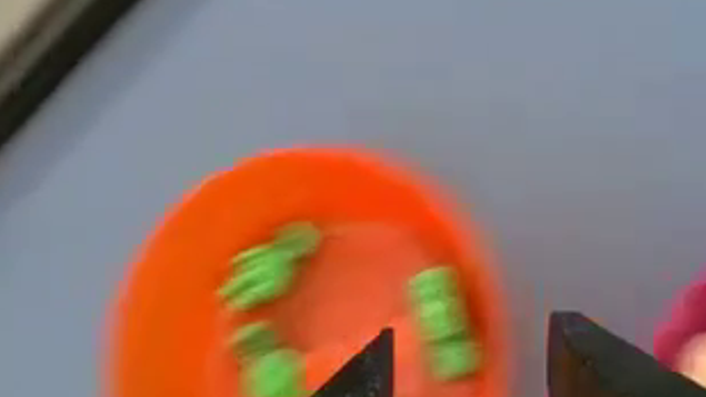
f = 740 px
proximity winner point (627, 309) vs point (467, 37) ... Point (627, 309)
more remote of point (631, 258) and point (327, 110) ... Point (327, 110)
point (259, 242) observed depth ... 24.9 centimeters
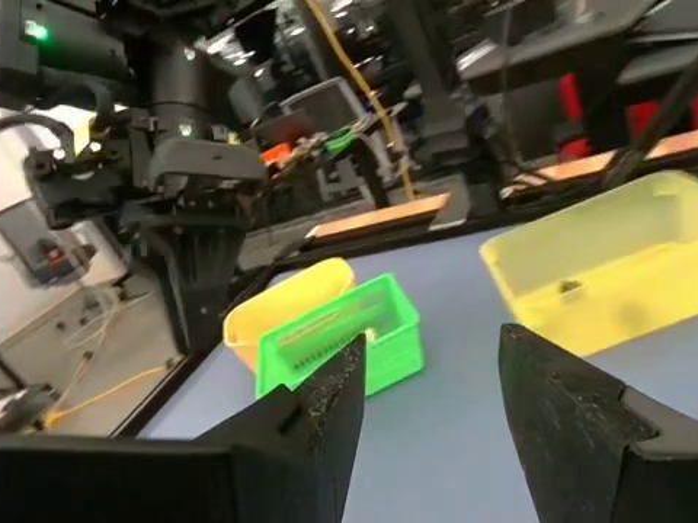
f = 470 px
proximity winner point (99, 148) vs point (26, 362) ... Point (99, 148)
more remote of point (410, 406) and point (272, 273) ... Point (272, 273)
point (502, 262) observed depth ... 43.5 centimeters
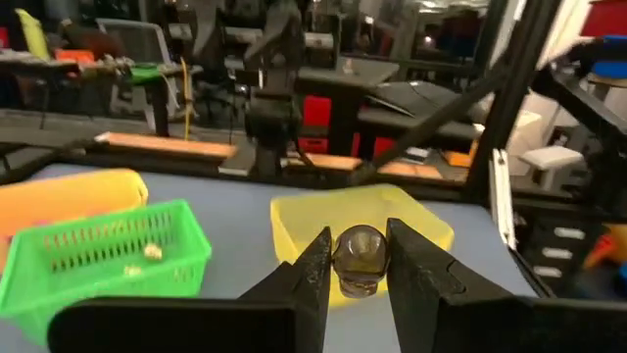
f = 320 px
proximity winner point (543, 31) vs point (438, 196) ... Point (543, 31)
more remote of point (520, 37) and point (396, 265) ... Point (520, 37)
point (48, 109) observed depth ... 277.0 centimeters
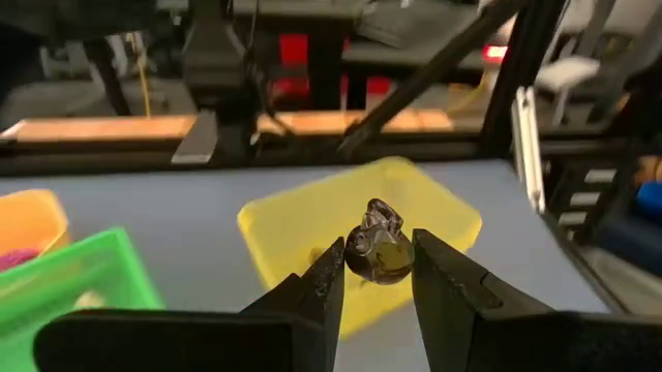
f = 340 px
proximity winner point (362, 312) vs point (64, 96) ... Point (362, 312)
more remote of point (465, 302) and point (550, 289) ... Point (550, 289)
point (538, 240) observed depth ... 35.5 centimeters
